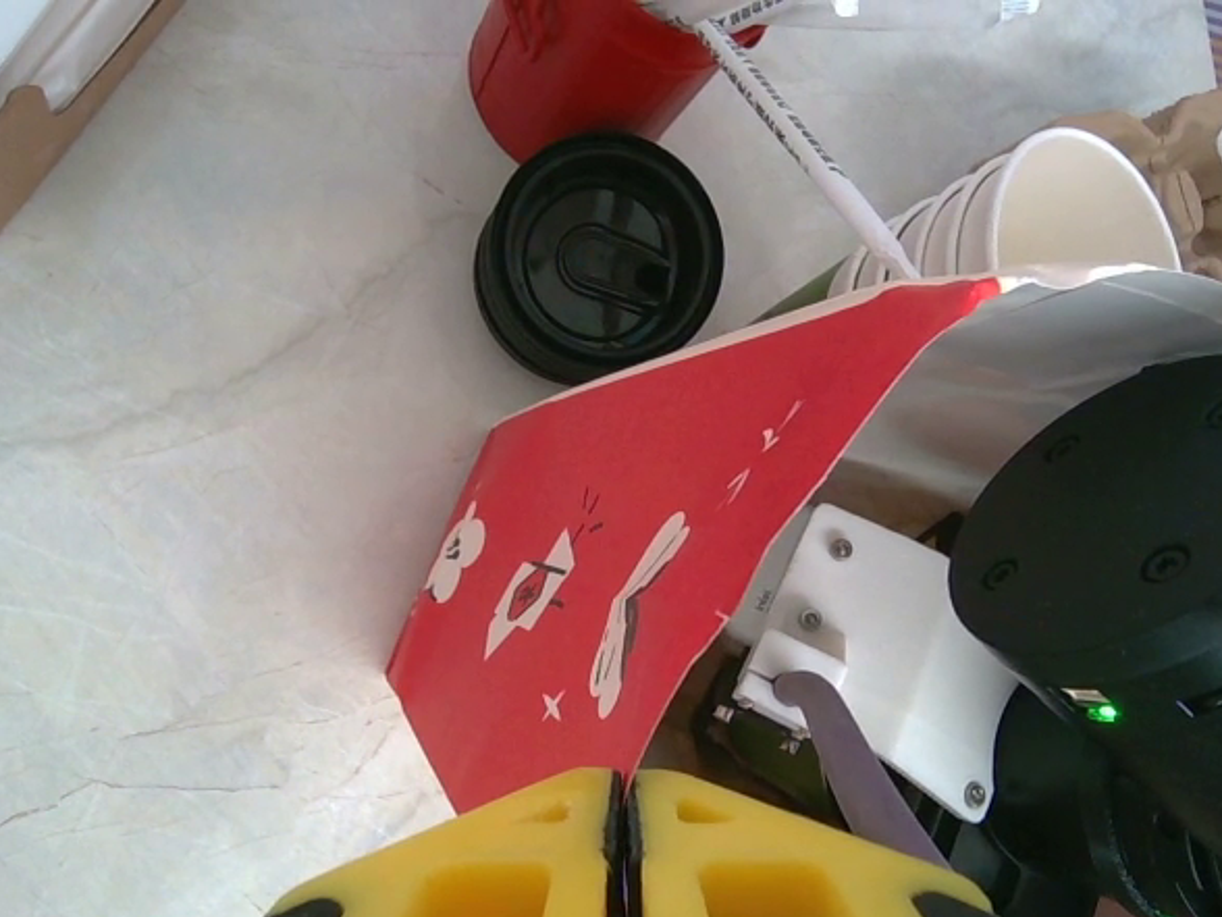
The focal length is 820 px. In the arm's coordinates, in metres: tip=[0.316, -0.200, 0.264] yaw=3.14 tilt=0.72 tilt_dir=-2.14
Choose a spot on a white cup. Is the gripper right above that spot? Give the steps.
White cup: at (1069, 198)
Going straight down, the gripper lands at: (342, 674)
Offset right in the picture ≈ 0.202 m
Offset up in the picture ≈ 0.156 m
Picture right, in the arm's axes = (cos(yaw), sin(yaw)) = (cos(3.14), sin(3.14)) = (-1.000, 0.002)
Picture up, in the arm's axes = (-sin(yaw), cos(yaw)) = (-0.002, -1.000)
Move = offset right × picture right + offset up × picture up = 0.202 × (-1.000, 0.002) + 0.156 × (-0.002, -1.000) = (-0.202, -0.156) m
Goal = tip + move = (0.316, -0.200) + (-0.202, -0.156) = (0.114, -0.356) m
Length of the move = √((-0.202)² + (-0.156)²) = 0.255 m
Lined up (within 0.02 m)? 0.255 ≥ 0.02, so no
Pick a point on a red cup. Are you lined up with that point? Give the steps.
Red cup: at (560, 67)
Going straight down, the gripper lands at: (342, 674)
Offset right in the picture ≈ 0.058 m
Offset up in the picture ≈ 0.219 m
Picture right, in the arm's axes = (cos(yaw), sin(yaw)) = (cos(3.14), sin(3.14)) = (-1.000, 0.002)
Picture up, in the arm's axes = (-sin(yaw), cos(yaw)) = (-0.002, -1.000)
Move = offset right × picture right + offset up × picture up = 0.058 × (-1.000, 0.002) + 0.219 × (-0.002, -1.000) = (-0.058, -0.219) m
Goal = tip + move = (0.316, -0.200) + (-0.058, -0.219) = (0.258, -0.419) m
Length of the move = √((-0.058)² + (-0.219)²) = 0.227 m
Lined up (within 0.02 m)? 0.227 ≥ 0.02, so no
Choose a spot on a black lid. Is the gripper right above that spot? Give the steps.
Black lid: at (601, 248)
Going straight down, the gripper lands at: (342, 674)
Offset right in the picture ≈ 0.086 m
Offset up in the picture ≈ 0.166 m
Picture right, in the arm's axes = (cos(yaw), sin(yaw)) = (cos(3.14), sin(3.14)) = (-1.000, 0.002)
Picture up, in the arm's axes = (-sin(yaw), cos(yaw)) = (-0.002, -1.000)
Move = offset right × picture right + offset up × picture up = 0.086 × (-1.000, 0.002) + 0.166 × (-0.002, -1.000) = (-0.086, -0.166) m
Goal = tip + move = (0.316, -0.200) + (-0.086, -0.166) = (0.230, -0.366) m
Length of the move = √((-0.086)² + (-0.166)²) = 0.187 m
Lined up (within 0.02 m)? 0.187 ≥ 0.02, so no
